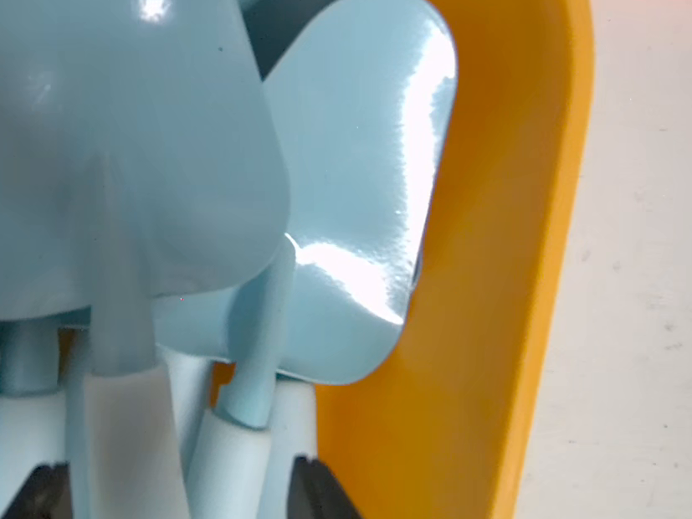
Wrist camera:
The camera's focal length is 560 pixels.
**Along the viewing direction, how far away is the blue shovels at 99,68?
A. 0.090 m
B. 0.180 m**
A

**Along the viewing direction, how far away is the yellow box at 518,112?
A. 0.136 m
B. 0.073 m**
A

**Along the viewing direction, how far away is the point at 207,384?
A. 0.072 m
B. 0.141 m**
B

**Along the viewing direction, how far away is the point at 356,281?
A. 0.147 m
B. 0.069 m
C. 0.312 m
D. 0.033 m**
A

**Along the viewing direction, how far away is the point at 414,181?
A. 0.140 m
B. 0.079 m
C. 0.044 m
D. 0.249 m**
A

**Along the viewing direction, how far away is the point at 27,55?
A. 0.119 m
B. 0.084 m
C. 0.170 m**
B

